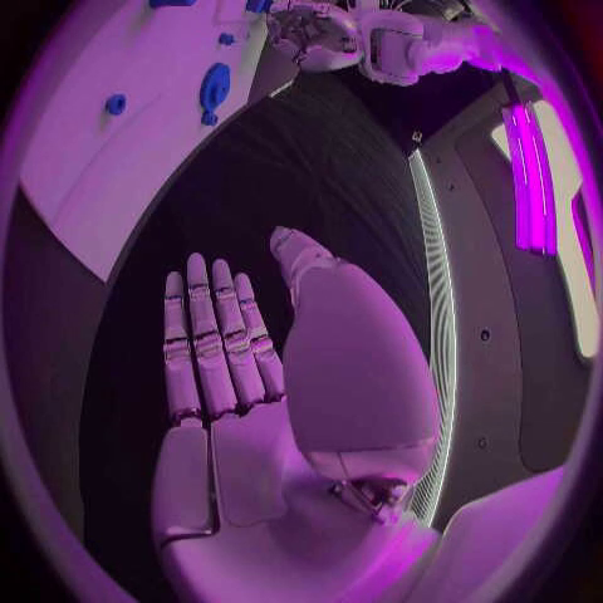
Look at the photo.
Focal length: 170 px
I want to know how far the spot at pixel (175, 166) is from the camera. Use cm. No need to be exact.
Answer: 17
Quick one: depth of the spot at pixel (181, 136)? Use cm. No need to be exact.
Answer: 15
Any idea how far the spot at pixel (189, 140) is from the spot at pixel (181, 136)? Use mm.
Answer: 22
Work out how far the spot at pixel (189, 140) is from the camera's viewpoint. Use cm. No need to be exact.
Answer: 17
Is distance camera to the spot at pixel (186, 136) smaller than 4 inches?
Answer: nope
